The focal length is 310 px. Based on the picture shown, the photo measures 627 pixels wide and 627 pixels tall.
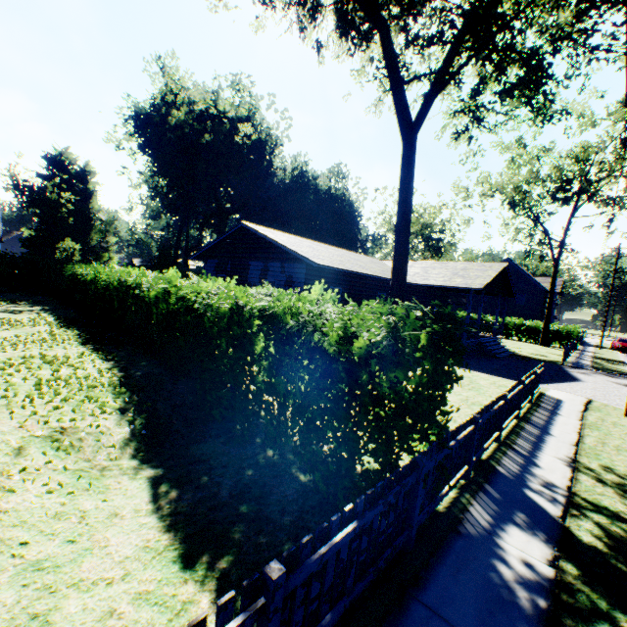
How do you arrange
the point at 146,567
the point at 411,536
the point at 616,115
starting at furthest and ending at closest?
the point at 616,115 → the point at 411,536 → the point at 146,567

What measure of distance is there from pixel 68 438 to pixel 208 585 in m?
3.46

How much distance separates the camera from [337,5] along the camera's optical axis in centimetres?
1520

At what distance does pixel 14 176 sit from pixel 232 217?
35.8 m

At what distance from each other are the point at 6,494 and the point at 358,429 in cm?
458

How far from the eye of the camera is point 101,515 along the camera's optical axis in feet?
13.6

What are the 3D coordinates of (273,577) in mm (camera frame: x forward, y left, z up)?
(2188, 277, -1842)

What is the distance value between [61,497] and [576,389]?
61.6ft

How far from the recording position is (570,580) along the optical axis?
3889 millimetres

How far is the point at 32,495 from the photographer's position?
411 cm

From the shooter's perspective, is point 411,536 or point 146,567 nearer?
point 146,567

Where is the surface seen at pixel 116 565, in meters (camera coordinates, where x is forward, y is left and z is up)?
(3.52, 2.21, -2.83)

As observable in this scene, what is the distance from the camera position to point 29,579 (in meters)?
3.26

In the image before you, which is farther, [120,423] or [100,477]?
[120,423]

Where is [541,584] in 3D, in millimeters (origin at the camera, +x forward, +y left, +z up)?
(3791, -2754, -3276)

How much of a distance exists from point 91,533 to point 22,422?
2258 mm

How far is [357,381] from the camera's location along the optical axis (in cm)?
480

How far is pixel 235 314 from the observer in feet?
21.3

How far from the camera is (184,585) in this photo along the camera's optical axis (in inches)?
133

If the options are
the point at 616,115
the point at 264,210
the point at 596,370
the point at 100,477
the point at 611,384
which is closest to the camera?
the point at 100,477

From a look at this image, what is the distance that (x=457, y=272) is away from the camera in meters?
22.5

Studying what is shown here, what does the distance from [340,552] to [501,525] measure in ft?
10.7

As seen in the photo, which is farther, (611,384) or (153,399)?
(611,384)
